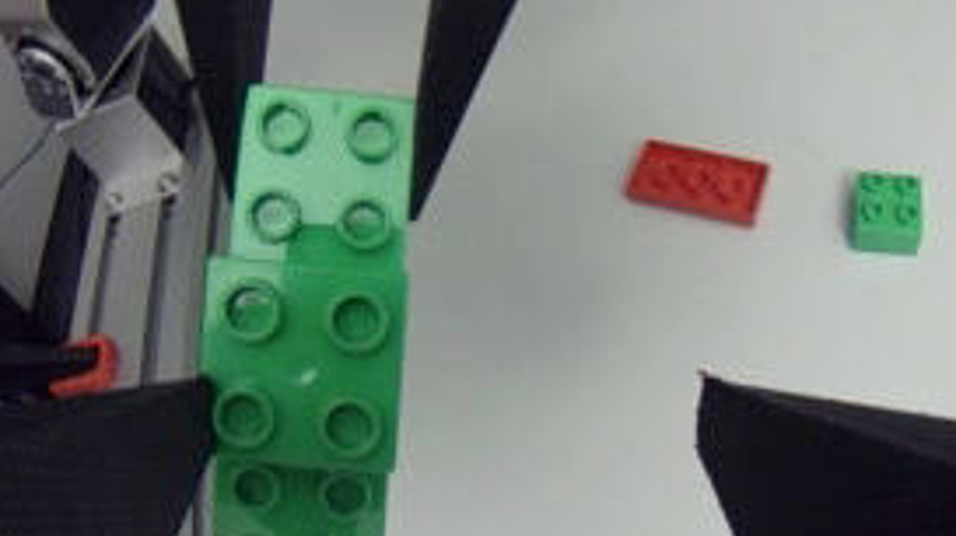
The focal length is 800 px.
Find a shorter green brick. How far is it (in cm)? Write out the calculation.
Pixel: (299, 320)
Edges: (200, 355), (402, 373)
Size in pixels = √((402 − 200)² + (373 − 355)²) = 203 px
Actual size ≈ 3.3 cm
Depth = focal length × actual size / size in pixels = 800 × 3.3 / 203 = 13.0 cm
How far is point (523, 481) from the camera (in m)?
0.315
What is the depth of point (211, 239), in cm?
42.6
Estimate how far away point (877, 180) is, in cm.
32.5
